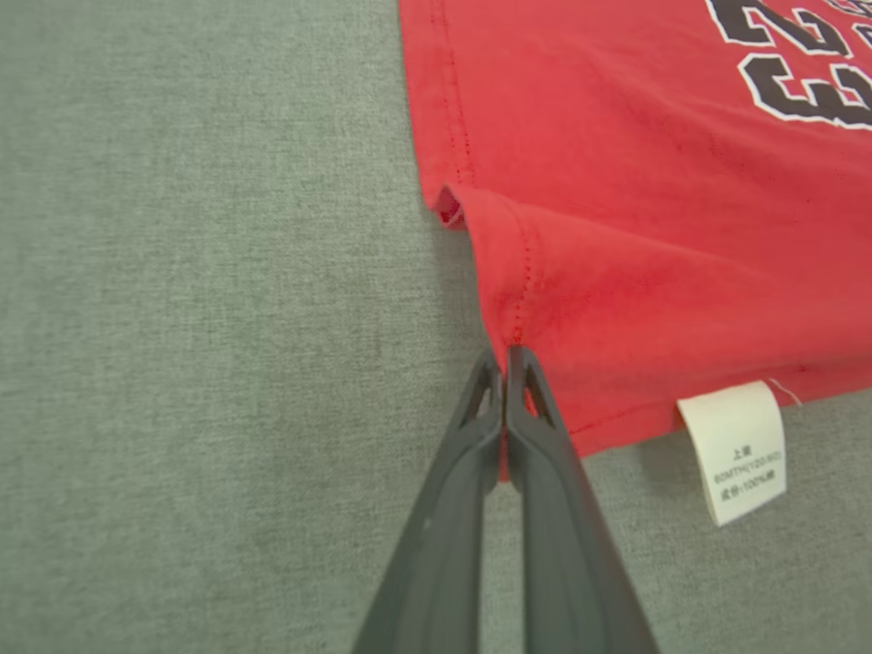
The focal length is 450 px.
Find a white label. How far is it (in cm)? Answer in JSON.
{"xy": [736, 449], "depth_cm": 11.2}
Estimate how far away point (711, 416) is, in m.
0.114
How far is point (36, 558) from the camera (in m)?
0.098
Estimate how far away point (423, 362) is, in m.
0.124
